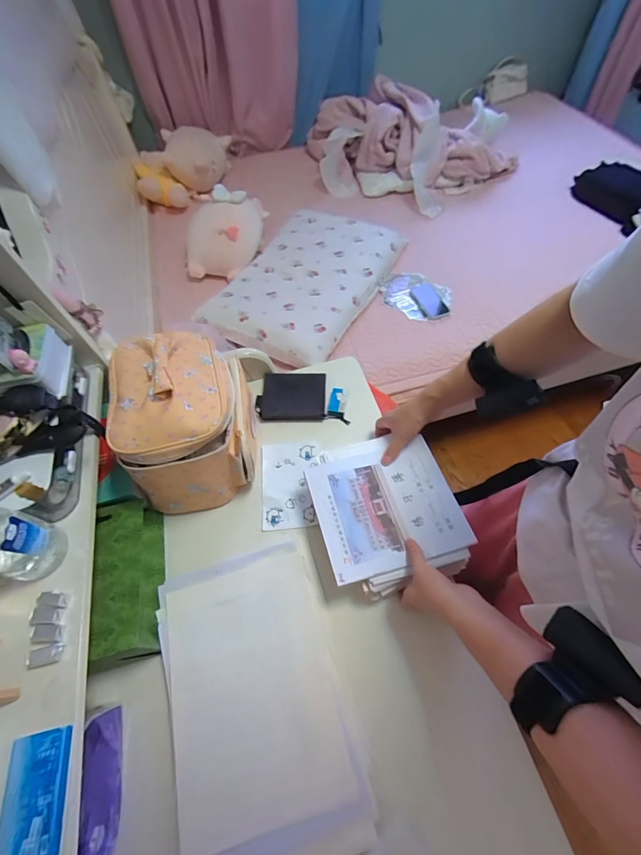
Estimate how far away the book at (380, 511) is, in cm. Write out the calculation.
Endpoints: (322, 535), (454, 494)
Real size ≈ 19.4 cm
Size in pixels = √((454 - 322)² + (535 - 494)²) = 138 px
Focal length ≈ 360 px
Depth = focal length · real size / size in pixels = 360 · 19.4 / 138 = 50.6 cm
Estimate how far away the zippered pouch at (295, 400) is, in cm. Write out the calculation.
Endpoints: (256, 398), (325, 398)
Real size ≈ 13.1 cm
Size in pixels = 325 - 256 = 69 px
Depth = focal length · real size / size in pixels = 360 · 13.1 / 69 = 68.3 cm
